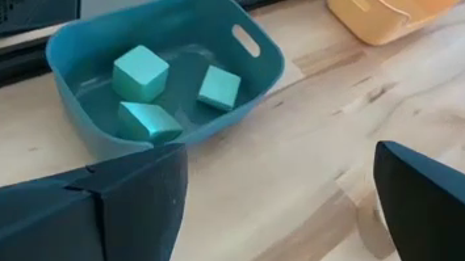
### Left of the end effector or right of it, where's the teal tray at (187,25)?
Looks like left.

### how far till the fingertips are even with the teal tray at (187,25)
Around 0.262 meters to go.

